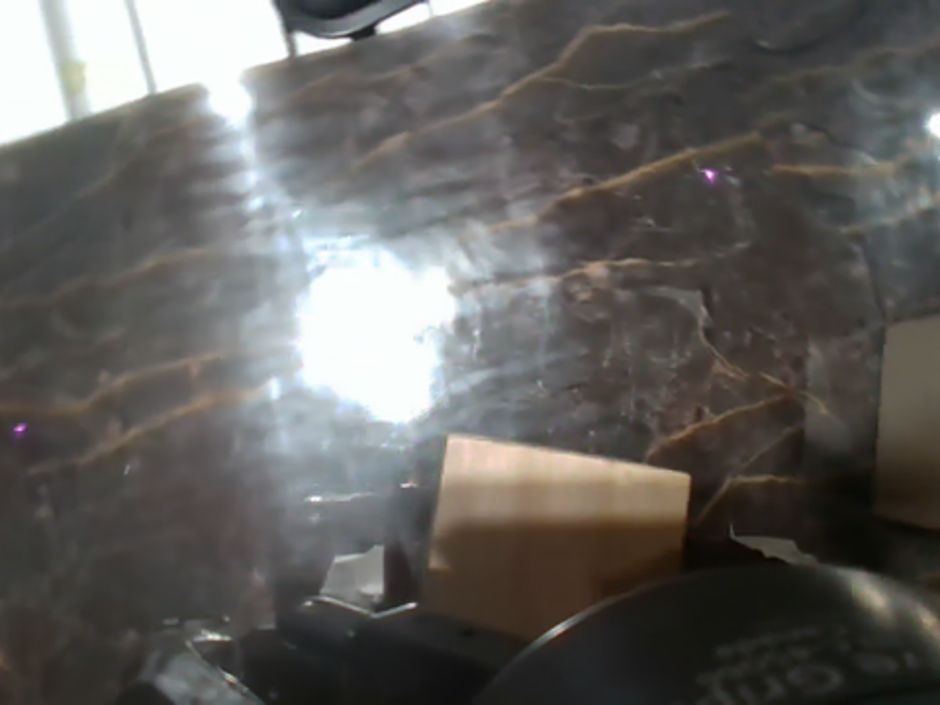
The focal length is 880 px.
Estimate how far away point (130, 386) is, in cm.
27.2
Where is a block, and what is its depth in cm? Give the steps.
Pixel: (559, 531)
Edges: (434, 527), (678, 566)
Size in pixels = sqrt((678 - 434)^2 + (566 - 527)^2) = 247 px
Real size ≈ 5.7 cm
Distance from the camera = focal length * real size / size in pixels = 880 * 5.7 / 247 = 20.3 cm
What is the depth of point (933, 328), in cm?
24.3
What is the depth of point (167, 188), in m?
0.278
